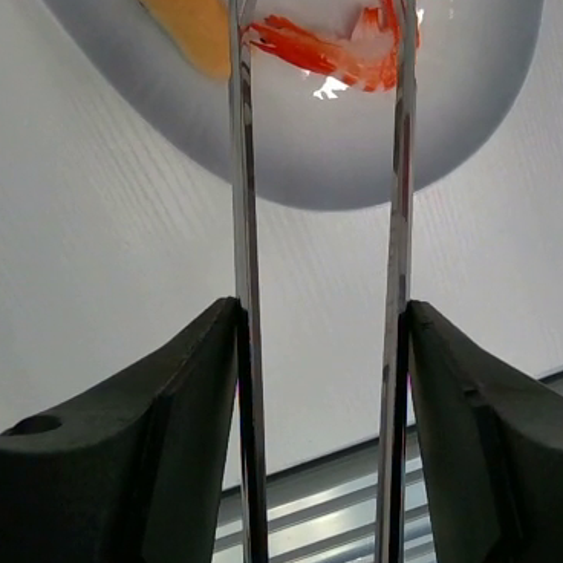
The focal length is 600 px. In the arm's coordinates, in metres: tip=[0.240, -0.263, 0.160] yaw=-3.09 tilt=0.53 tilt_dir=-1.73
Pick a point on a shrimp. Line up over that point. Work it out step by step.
Shrimp: at (360, 58)
Spot straight below the gripper: (297, 191)
Error right in the image: about 0.029 m
Error up in the image: about 0.055 m
Image right, in the arm's axes = (cos(yaw), sin(yaw)) = (cos(-3.09), sin(-3.09)) = (-0.999, -0.052)
Image up, in the arm's axes = (-sin(yaw), cos(yaw)) = (0.052, -0.999)
Move = error right * image right + error up * image up = 0.029 * (-0.999, -0.052) + 0.055 * (0.052, -0.999) = (-0.026, -0.056) m
Target = tip + move = (0.240, -0.263) + (-0.026, -0.056) = (0.214, -0.319) m
Length of the move = sqrt((-0.026)^2 + (-0.056)^2) = 0.062 m
Lined up before moving (within 0.02 m)? 0.062 >= 0.02, so no
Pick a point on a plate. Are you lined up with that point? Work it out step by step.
Plate: at (323, 135)
Spot straight below the gripper: (297, 191)
Error right in the image: about 0.013 m
Error up in the image: about 0.021 m
Image right, in the arm's axes = (cos(yaw), sin(yaw)) = (cos(-3.09), sin(-3.09)) = (-0.999, -0.052)
Image up, in the arm's axes = (-sin(yaw), cos(yaw)) = (0.052, -0.999)
Move = error right * image right + error up * image up = 0.013 * (-0.999, -0.052) + 0.021 * (0.052, -0.999) = (-0.012, -0.022) m
Target = tip + move = (0.240, -0.263) + (-0.012, -0.022) = (0.228, -0.285) m
Length of the move = sqrt((-0.012)^2 + (-0.022)^2) = 0.025 m
Lined up (within 0.02 m)? 0.025 >= 0.02, so no
